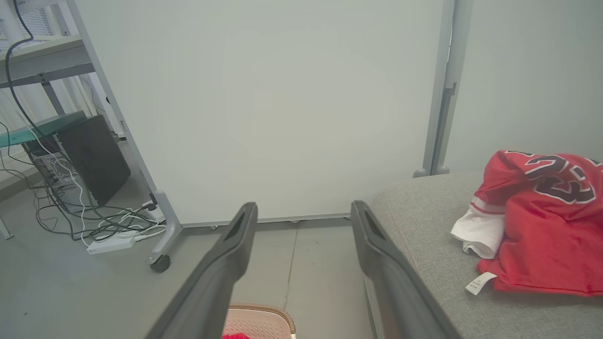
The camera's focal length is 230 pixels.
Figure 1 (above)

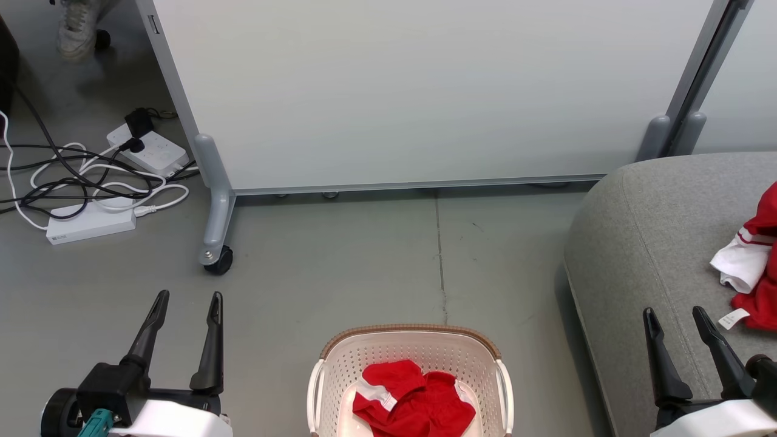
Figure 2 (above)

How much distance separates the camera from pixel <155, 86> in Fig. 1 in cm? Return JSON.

{"value_cm": 67.7}

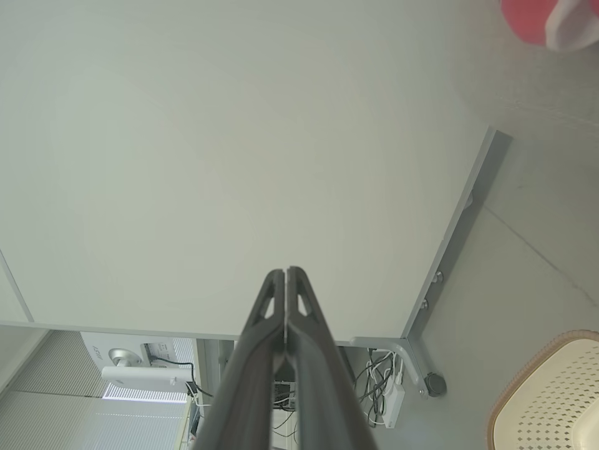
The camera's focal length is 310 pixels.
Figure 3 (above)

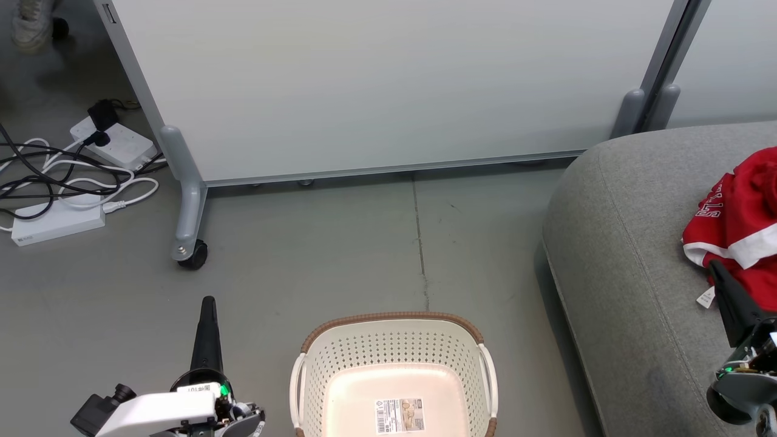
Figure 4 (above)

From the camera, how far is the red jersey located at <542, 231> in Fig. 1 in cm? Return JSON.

{"value_cm": 23.2}

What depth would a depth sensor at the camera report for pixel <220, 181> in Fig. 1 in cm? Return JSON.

{"value_cm": 83.6}

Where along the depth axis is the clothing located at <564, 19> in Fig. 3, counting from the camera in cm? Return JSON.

{"value_cm": 16.6}

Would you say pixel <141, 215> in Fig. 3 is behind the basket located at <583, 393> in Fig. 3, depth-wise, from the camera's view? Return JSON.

{"value": true}

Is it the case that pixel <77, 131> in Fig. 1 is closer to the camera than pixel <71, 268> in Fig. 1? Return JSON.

{"value": false}

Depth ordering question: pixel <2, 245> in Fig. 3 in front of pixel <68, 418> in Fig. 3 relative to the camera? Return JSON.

{"value": true}

